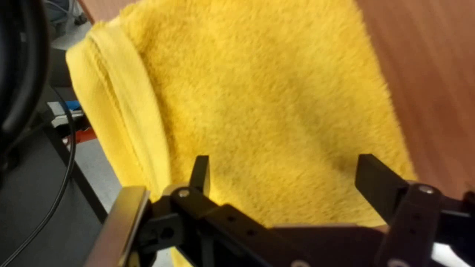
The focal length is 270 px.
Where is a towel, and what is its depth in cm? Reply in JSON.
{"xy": [259, 92], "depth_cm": 17.8}
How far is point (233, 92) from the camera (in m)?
0.178
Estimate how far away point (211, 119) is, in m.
0.180
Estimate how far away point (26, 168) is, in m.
0.256
